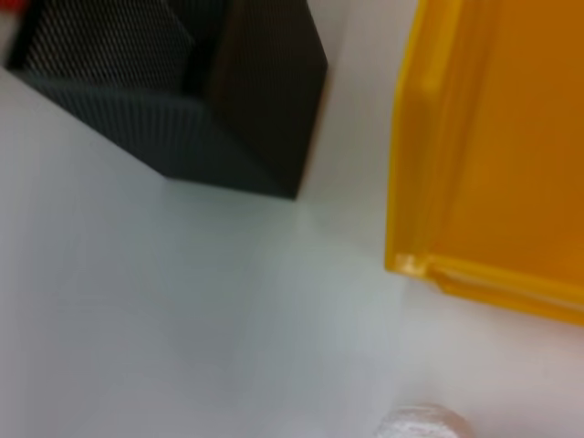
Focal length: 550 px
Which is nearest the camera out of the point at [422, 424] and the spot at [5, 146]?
point at [422, 424]
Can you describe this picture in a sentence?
A blurry view looks down on a pale surface with a black mesh container at the upper left, a yellow-orange bin at the right and a whitish object partly in view at the bottom.
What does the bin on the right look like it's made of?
It looks like it's made of plastic.
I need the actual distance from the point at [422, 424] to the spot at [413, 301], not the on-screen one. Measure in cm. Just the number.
5.0
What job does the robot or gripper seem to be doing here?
It may be moving small items into or out of the containers, though no grasp is visible in this photo.
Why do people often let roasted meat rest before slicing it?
Resting helps the meat hold on to more of its juices when it's cut.
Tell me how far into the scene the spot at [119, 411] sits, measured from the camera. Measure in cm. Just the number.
25.9
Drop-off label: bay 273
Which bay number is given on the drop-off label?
The drop-off label gives bay 273.
